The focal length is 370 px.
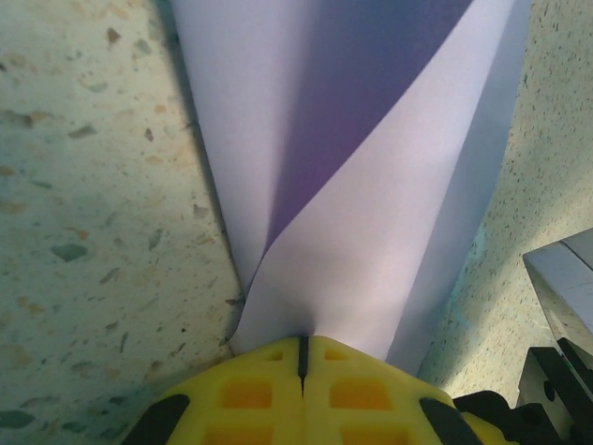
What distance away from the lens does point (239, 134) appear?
0.222 ft

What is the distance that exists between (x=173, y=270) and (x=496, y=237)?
0.158m

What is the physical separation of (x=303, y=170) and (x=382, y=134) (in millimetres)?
21

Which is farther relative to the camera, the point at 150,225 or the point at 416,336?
the point at 416,336

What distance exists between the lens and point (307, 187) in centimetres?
8.1

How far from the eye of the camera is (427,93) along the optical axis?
3.25 inches

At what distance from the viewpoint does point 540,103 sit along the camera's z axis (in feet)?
0.554

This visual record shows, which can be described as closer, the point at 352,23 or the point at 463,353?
the point at 352,23

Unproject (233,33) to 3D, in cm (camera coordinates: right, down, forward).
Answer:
(-1.1, -3.2, 6.1)

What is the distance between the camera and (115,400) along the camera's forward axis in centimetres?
6.5

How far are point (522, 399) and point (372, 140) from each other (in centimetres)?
13.1

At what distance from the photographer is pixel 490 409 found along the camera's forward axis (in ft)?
0.398

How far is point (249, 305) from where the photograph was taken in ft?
0.262

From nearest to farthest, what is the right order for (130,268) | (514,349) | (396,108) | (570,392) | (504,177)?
(130,268) < (396,108) < (570,392) < (504,177) < (514,349)

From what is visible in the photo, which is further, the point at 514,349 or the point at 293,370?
the point at 514,349

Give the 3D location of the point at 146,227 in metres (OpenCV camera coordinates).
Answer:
(-0.025, 0.001, 0.061)

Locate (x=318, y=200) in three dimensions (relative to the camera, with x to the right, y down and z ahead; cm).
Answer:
(0.5, -0.5, 8.4)

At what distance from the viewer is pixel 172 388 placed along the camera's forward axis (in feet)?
0.216

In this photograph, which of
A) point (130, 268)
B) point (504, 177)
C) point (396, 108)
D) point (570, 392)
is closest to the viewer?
point (130, 268)

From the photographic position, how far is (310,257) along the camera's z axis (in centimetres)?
8.7

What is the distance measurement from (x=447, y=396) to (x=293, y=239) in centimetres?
4.3

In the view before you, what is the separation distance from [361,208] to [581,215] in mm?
294

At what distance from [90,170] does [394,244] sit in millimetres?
76
